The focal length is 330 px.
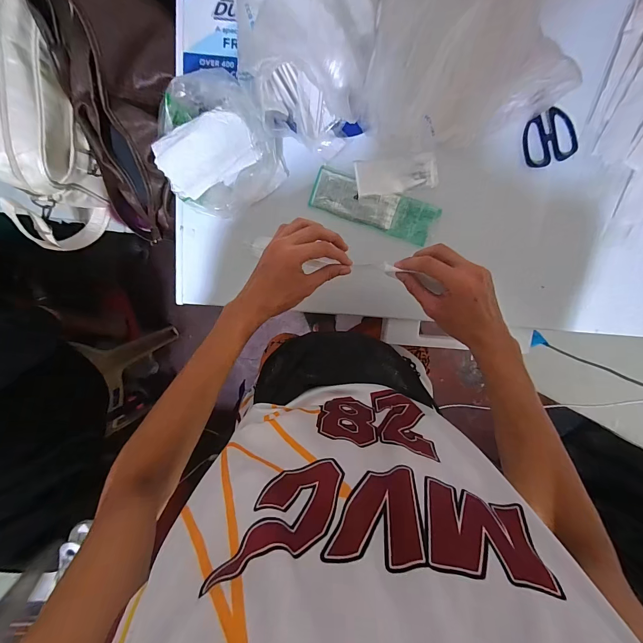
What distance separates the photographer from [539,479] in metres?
0.358

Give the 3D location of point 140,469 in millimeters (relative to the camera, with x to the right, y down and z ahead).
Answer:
(-185, 152, 340)

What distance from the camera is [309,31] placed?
0.397 meters

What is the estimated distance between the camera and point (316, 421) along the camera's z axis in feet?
1.106

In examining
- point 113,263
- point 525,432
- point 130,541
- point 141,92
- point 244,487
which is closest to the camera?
point 244,487

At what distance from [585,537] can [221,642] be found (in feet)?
1.168

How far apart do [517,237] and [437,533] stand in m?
0.488

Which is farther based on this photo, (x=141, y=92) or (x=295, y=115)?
(x=141, y=92)

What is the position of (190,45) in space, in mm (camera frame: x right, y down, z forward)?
(-185, -389, 467)

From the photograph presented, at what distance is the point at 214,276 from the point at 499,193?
0.468 meters

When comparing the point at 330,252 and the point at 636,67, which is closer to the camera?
the point at 330,252

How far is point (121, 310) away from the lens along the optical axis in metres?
1.349

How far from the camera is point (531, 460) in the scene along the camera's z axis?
366mm

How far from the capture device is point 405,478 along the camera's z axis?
0.833ft

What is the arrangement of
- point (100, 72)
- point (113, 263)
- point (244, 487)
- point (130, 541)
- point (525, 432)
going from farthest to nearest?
point (113, 263) > point (100, 72) > point (525, 432) > point (130, 541) > point (244, 487)

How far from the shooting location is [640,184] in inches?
19.85

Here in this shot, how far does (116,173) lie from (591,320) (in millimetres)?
828

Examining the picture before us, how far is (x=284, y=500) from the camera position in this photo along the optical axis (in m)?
0.239

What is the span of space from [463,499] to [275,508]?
14.2cm

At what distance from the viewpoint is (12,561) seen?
699 mm

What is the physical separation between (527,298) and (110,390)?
1094 millimetres

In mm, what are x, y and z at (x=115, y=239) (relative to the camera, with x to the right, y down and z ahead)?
(-831, -332, 1333)

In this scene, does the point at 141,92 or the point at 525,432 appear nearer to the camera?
the point at 525,432
